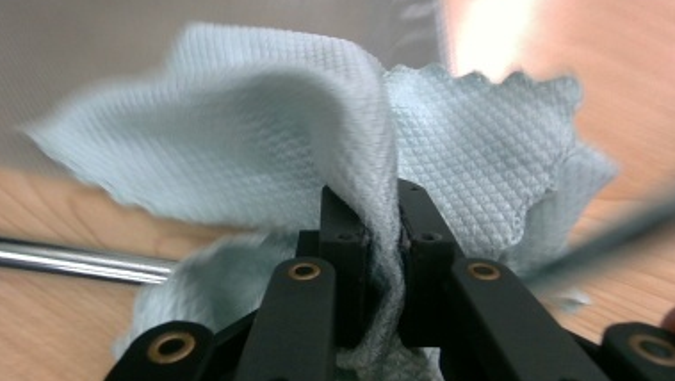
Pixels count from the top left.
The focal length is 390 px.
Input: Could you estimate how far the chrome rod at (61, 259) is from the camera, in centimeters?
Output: 10.7cm
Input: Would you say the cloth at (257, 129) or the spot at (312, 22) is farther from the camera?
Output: the spot at (312, 22)
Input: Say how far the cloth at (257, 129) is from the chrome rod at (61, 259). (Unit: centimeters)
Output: 6.8cm
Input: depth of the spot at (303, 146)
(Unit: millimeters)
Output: 93mm
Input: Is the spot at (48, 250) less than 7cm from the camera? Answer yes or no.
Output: no
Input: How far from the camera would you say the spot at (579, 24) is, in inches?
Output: 9.8in
